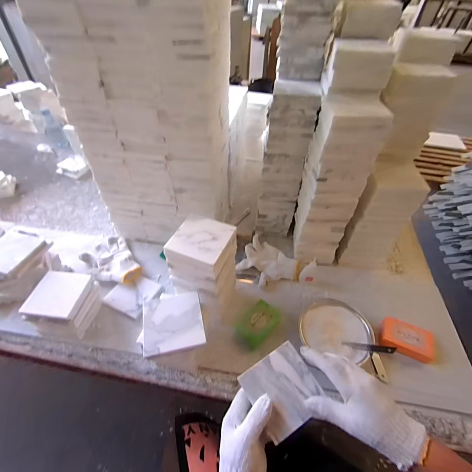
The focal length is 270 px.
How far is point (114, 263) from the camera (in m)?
0.688
